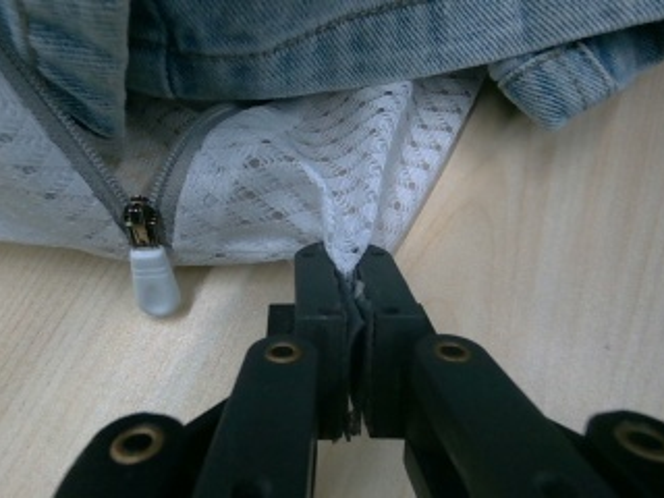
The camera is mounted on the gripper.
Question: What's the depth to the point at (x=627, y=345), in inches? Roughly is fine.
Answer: It's 5 in away.

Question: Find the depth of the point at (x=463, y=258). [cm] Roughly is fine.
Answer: Estimated at 12 cm.

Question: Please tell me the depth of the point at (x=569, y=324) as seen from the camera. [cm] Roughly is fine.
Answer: It's about 12 cm away.

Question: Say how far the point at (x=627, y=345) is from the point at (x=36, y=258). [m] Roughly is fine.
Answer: The distance is about 0.15 m.

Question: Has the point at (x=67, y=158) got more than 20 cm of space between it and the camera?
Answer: no

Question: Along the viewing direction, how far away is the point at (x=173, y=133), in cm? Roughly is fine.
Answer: Maybe 11 cm.

